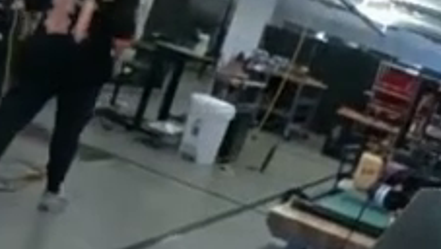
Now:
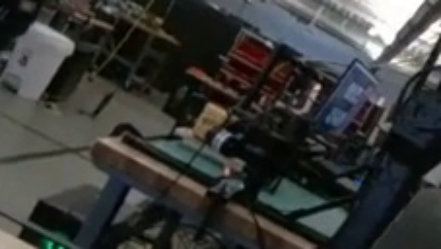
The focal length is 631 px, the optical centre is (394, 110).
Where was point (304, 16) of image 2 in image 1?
[438, 37]
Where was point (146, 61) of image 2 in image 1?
[300, 109]
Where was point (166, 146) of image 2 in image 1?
[333, 203]
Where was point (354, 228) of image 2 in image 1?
out of view
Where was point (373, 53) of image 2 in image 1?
out of view
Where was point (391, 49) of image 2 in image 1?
out of view
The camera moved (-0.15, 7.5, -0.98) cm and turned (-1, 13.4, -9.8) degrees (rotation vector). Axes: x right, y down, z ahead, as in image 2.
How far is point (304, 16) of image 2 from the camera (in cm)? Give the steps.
Same point in image 1: (438, 37)
Lens distortion: small
Corrected for the turn = (438, 37) rotated by (1, -13.4, 9.8) degrees = (303, 21)
Parallax in y = 21 - 16 = 5 px, too small to triangulate
Depth by eye ≈ 536.8 cm
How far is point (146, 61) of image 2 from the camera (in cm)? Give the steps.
Same point in image 1: (300, 109)
Lens distortion: small
Corrected for the turn = (300, 109) rotated by (1, -13.4, 9.8) degrees = (144, 67)
Parallax in y = 67 - 61 = 6 px, too small to triangulate
Depth by eye ≈ 528.7 cm
